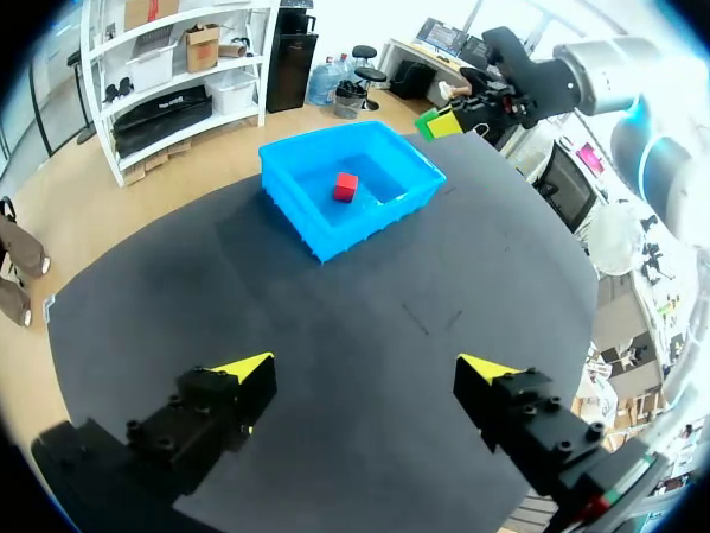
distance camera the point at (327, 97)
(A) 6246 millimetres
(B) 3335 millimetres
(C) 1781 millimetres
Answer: C
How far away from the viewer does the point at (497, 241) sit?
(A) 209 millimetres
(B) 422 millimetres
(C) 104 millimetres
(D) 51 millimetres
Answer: B
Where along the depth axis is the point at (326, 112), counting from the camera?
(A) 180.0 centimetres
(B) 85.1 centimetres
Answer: A
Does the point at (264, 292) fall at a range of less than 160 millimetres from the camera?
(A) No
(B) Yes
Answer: A
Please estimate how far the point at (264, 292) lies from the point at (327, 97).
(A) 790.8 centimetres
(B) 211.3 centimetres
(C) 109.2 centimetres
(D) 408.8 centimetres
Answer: B
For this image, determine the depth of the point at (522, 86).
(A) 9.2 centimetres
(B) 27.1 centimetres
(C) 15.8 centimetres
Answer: C
